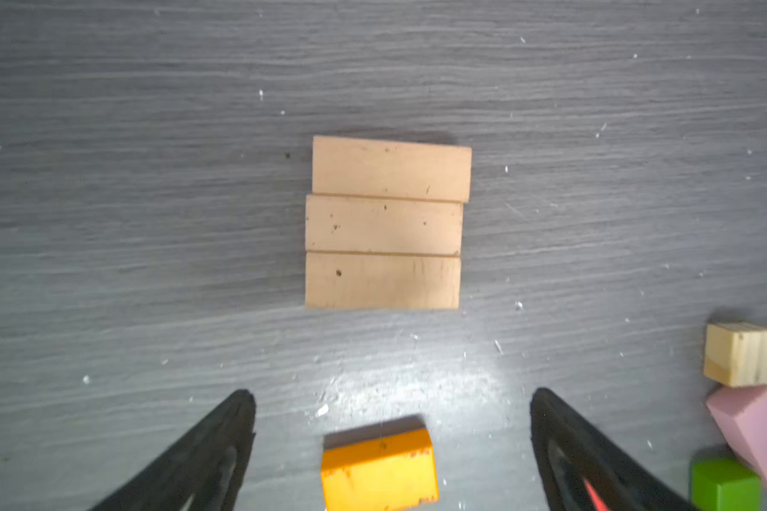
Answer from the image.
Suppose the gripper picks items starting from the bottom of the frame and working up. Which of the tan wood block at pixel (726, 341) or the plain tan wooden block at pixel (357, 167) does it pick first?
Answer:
The tan wood block
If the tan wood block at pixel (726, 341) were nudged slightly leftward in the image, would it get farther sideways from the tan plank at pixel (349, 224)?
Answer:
No
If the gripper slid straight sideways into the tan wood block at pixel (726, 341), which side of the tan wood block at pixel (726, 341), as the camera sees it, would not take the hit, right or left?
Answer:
Right
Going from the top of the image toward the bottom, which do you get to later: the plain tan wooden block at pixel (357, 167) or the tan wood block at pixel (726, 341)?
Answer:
The tan wood block
